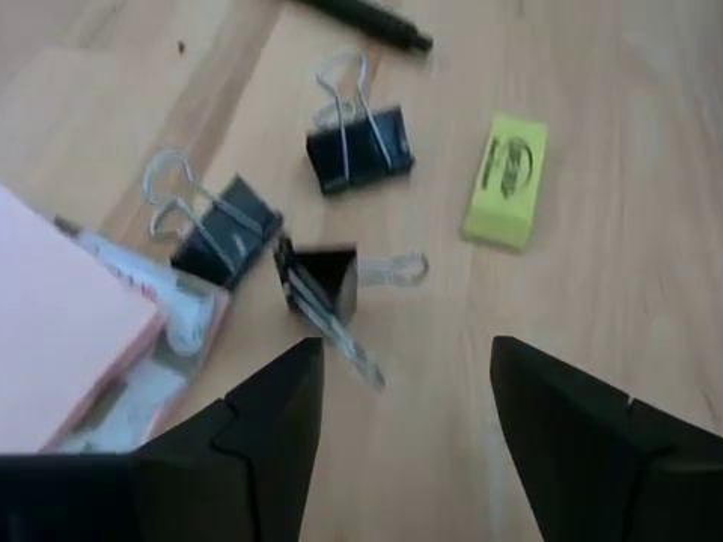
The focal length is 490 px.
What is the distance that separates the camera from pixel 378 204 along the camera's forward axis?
164 millimetres

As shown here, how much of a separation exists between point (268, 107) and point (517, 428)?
0.479 ft

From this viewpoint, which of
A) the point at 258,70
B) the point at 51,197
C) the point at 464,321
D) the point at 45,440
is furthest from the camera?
the point at 258,70

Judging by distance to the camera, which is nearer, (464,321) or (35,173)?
(464,321)

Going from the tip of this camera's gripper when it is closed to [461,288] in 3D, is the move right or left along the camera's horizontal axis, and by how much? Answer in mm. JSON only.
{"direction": "right", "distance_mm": 21}

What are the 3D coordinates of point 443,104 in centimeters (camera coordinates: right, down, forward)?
(3.1, -6.3, 18.5)

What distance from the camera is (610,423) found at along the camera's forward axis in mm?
64

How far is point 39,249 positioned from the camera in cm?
14.2

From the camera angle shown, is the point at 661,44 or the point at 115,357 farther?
the point at 661,44

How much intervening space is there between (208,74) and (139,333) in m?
0.113

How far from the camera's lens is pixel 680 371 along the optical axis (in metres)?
0.138

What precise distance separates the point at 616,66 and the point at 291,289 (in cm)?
16.4

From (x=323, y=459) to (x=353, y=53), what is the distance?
6.11 inches

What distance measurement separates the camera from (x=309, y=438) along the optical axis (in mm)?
89

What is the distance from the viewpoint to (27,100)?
18.6cm

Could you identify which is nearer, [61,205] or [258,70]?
[61,205]

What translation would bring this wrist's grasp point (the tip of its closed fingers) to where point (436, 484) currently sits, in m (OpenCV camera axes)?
(0.009, 0.036, 0.016)

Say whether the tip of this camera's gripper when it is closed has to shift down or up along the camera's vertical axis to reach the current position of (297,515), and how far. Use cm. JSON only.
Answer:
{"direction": "down", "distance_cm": 2.3}

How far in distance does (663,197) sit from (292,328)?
0.132 meters

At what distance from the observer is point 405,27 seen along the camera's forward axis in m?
0.194

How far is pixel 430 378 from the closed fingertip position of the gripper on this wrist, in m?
0.032

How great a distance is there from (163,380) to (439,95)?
140 mm

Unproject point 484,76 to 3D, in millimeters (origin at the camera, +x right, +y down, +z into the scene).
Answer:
(48, -77, 192)

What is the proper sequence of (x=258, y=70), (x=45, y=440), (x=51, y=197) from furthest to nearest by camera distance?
(x=258, y=70) > (x=51, y=197) > (x=45, y=440)

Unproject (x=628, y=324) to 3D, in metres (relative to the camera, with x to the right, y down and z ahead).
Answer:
(0.080, 0.016, 0.145)

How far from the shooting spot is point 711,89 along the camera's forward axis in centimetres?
18.9

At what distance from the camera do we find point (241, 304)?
0.147m
